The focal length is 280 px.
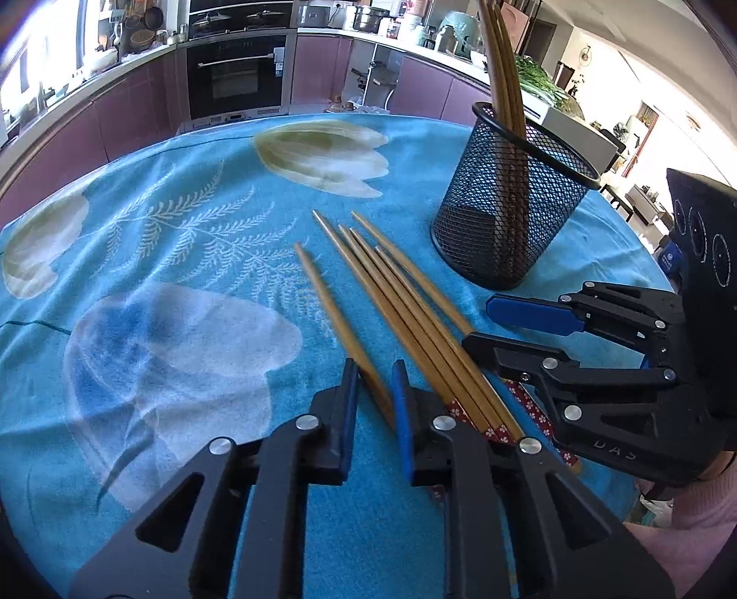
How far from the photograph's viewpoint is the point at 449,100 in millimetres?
834

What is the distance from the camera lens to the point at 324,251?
0.17 meters

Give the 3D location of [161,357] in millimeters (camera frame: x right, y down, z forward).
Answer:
(-103, 29, 109)

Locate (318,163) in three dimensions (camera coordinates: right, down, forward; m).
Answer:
(-0.045, -0.114, 0.221)

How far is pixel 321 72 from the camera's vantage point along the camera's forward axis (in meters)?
1.69

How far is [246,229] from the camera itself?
165mm

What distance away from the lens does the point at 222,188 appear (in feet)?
0.60

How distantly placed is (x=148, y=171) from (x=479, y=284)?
28.0 cm

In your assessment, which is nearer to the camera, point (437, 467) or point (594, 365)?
point (437, 467)

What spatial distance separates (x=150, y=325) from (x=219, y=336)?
43 mm

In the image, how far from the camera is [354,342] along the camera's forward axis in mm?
136

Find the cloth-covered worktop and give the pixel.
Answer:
(184, 231)

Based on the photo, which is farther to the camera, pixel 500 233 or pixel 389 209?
pixel 389 209

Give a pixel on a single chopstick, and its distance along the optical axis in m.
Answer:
(338, 319), 0.142 m

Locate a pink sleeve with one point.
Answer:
(691, 521)

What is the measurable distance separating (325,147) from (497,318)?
20.4 cm

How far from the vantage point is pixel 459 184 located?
15.7cm

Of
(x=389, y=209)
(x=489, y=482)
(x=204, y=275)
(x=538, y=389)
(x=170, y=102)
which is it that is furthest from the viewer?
(x=170, y=102)

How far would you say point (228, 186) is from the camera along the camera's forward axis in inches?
7.27

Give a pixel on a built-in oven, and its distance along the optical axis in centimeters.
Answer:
(237,76), 145.6 centimeters

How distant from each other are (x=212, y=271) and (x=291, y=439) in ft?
0.38
